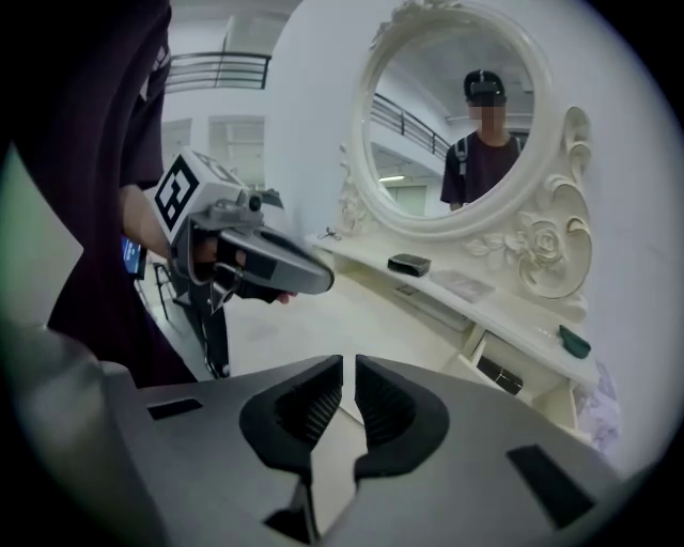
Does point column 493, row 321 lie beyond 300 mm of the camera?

No.

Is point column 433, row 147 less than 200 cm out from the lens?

No.

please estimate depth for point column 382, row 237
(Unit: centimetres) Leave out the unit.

43.3

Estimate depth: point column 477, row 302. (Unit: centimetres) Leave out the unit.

18.2

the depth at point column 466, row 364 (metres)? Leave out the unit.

0.119

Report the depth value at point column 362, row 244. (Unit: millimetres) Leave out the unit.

465

